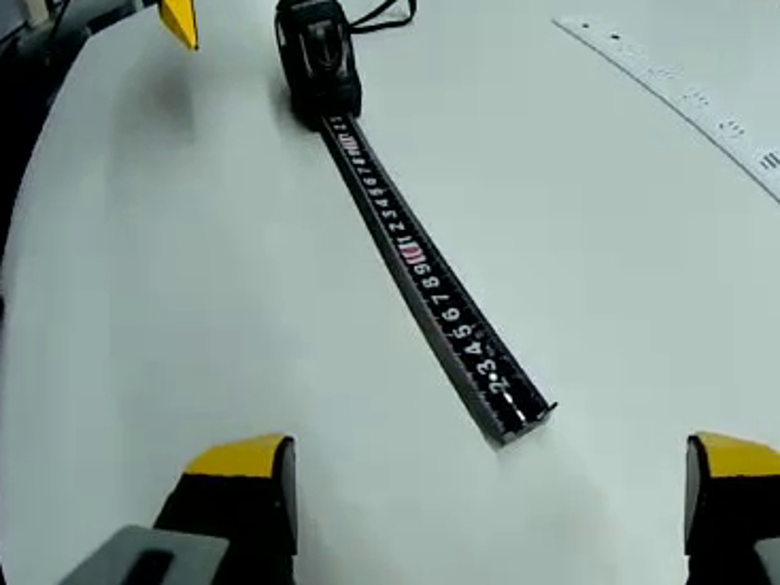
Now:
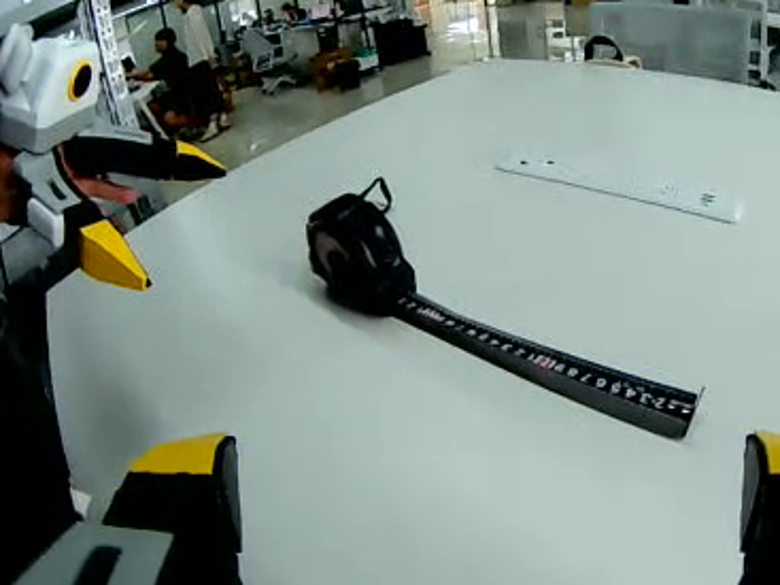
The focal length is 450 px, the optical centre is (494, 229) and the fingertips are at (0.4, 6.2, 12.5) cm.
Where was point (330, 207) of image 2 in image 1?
out of view
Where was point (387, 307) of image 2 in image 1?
[318, 120]
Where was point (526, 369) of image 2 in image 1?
[390, 250]
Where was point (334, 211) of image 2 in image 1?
[295, 1]
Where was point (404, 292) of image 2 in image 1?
[343, 112]
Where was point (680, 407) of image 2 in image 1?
[517, 407]
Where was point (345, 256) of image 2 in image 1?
[287, 50]
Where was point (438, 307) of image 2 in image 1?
[363, 140]
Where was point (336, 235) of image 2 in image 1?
[285, 25]
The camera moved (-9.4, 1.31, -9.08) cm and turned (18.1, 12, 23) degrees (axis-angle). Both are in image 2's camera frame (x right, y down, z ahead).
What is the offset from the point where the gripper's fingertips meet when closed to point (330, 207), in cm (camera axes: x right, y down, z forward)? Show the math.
In image 1: out of view, so can't triangulate
Estimated depth ≈ 33.7 cm
Right of the camera ≈ -12.9 cm
Down from the camera ≈ -1.8 cm
From the fingertips = (right, down, depth) − fingertips = (-12.9, -1.8, 33.7) − (0.4, 6.2, 12.5) = (-13.3, -8.0, 21.2) cm
Is that point where the fingertips would close? no
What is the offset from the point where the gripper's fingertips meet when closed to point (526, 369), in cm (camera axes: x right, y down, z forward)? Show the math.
In image 1: (390, 250)
Lens distortion: small
Without the rotation = (390, 250) rotated by (-18.1, -12, -23) degrees = (323, 472)
Parallax in x = 323 − 526 = -203 px
Pixels from centre = 323 − 494 = -171 px
Depth = (focal length × move right − pixels from centre × move ahead) ÷ parallax = (450 × (-9.4) − (-171) × (-9.08)) ÷ (-203) = (-4230 − 1552.68) ÷ (-203) = -5782.68 ÷ (-203) = 28.5 cm
Right of the camera ≈ 2.0 cm
Down from the camera ≈ 9.1 cm
From the fingertips = (right, down, depth) − fingertips = (2.0, 9.1, 28.5) − (0.4, 6.2, 12.5) = (1.6, 2.9, 16.0) cm
Is that point where the fingertips would close? no
